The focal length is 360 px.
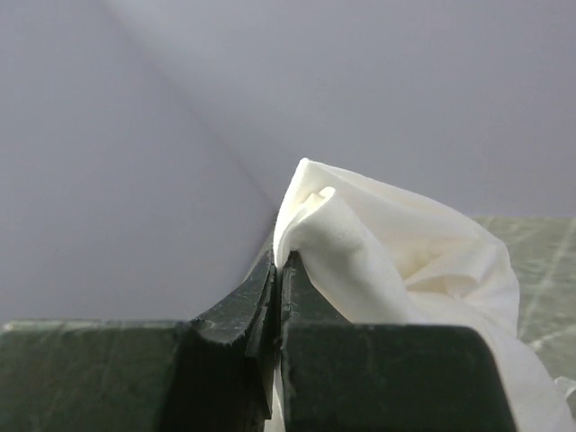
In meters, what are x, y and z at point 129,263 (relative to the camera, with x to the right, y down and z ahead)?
(-0.403, 0.118, 0.852)

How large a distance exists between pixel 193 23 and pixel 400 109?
0.462 metres

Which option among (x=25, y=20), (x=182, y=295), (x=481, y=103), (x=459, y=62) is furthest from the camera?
(x=182, y=295)

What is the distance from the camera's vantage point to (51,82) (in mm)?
730

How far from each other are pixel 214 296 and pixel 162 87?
0.595 meters

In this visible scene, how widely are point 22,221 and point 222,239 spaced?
49.3 centimetres

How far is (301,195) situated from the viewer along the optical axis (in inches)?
5.49

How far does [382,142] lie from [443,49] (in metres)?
0.241

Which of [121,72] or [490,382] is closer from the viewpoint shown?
[490,382]

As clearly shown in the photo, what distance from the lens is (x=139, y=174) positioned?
0.871 m

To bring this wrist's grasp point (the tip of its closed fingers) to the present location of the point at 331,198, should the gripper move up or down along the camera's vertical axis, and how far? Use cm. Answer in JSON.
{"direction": "up", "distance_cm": 2.5}

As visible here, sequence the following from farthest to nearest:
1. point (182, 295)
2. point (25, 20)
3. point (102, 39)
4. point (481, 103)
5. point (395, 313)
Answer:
point (182, 295), point (102, 39), point (25, 20), point (481, 103), point (395, 313)

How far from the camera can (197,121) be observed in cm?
99.0

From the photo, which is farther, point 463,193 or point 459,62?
point 463,193

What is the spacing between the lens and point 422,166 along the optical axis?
760 mm

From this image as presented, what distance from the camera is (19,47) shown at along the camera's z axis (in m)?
0.691

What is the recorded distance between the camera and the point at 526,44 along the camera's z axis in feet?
1.597

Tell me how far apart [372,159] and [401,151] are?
8.1 centimetres

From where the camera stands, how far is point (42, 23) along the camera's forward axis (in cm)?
71.8

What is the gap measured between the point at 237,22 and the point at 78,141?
1.409 ft

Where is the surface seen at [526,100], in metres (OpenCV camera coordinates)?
(0.362, -0.179, 0.548)

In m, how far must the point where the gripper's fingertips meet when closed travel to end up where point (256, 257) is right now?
0.990

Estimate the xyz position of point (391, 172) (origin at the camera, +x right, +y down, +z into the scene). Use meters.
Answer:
(0.223, -0.098, 0.822)

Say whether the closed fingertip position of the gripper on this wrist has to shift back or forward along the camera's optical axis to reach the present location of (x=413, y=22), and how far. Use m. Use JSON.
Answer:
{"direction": "forward", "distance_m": 0.382}

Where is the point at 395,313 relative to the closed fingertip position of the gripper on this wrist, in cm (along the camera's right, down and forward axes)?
(4.9, 2.4, 0.3)

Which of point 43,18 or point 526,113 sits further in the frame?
point 43,18

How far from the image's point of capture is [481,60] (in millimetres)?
531
